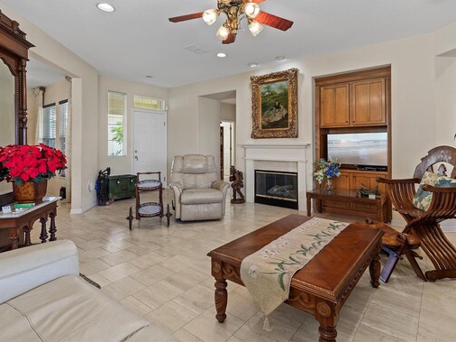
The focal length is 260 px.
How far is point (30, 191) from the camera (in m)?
2.258
